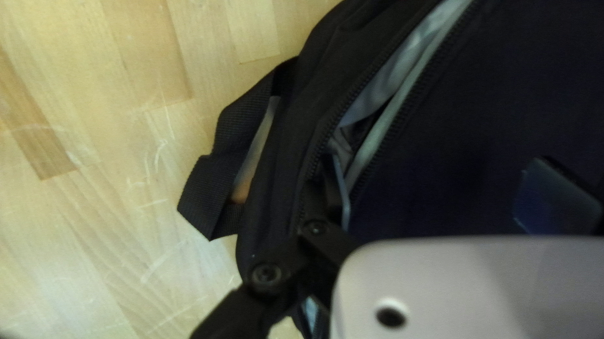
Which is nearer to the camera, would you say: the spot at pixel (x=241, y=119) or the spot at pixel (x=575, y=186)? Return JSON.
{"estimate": "spot at pixel (x=575, y=186)"}
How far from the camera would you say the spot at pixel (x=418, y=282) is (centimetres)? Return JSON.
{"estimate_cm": 7.0}
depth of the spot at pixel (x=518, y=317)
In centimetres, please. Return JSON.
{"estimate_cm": 6.3}
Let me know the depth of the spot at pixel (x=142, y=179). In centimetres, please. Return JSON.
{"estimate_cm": 18.8}
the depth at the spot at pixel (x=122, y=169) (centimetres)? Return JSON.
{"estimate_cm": 18.1}
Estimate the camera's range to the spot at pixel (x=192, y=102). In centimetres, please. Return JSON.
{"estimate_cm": 18.5}
